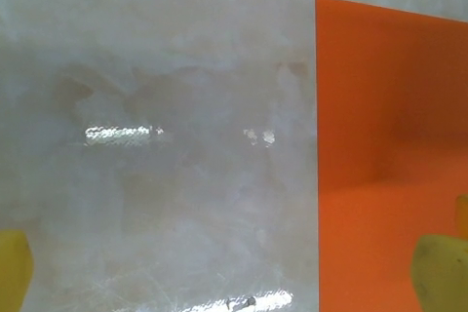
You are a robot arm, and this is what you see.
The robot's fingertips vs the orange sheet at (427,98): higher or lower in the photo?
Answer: Lower
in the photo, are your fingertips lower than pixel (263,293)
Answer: No
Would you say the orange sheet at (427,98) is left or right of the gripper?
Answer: Right
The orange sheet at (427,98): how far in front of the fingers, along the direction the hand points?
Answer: About 12.0 centimetres
